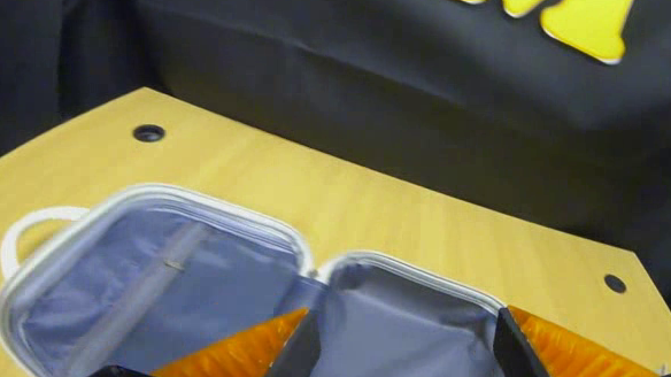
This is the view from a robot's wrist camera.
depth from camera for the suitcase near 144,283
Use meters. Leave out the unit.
0.267
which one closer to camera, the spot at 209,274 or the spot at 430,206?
spot at 209,274
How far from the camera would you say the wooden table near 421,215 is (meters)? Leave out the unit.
0.528
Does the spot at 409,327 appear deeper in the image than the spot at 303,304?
yes
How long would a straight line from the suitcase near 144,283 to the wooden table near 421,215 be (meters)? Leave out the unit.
0.392
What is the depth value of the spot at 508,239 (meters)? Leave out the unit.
0.520
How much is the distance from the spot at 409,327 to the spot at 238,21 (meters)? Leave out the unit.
0.542
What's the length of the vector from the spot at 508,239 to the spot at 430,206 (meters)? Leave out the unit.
0.140
